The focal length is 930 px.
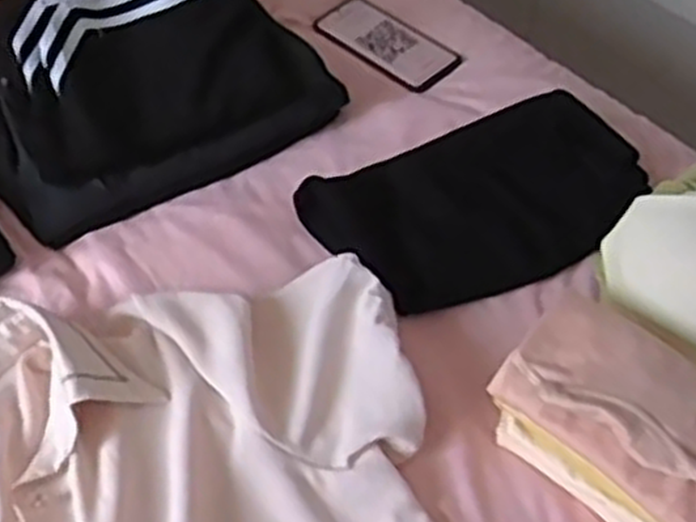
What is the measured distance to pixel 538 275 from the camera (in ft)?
2.631

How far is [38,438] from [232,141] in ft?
0.969

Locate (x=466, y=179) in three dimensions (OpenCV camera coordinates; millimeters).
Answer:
(105, -73, 819)

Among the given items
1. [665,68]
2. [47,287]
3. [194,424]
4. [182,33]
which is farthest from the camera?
[665,68]

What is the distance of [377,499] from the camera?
650mm

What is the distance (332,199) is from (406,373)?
20.0 centimetres

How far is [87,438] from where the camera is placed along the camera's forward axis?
2.203 feet

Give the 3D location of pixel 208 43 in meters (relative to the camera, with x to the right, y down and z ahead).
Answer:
(-0.131, -0.205, 0.861)

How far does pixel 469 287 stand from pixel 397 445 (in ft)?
0.600

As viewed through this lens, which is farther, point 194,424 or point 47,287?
point 47,287

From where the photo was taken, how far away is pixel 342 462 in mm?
667

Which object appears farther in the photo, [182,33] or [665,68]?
[665,68]

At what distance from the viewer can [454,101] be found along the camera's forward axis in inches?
37.54

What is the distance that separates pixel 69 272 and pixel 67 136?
0.383 feet

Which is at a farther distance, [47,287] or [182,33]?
[182,33]

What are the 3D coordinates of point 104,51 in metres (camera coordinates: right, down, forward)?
(-0.218, -0.189, 0.824)

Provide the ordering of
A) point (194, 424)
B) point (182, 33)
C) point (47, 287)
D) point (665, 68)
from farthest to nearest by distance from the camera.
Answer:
1. point (665, 68)
2. point (182, 33)
3. point (47, 287)
4. point (194, 424)

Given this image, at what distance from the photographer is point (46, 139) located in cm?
79.8

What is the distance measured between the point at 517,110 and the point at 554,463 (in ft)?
1.104

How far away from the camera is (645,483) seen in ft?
2.057

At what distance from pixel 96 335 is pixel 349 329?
0.634 feet

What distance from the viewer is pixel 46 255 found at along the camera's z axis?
2.591ft

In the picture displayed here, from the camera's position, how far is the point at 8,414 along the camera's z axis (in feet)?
2.251
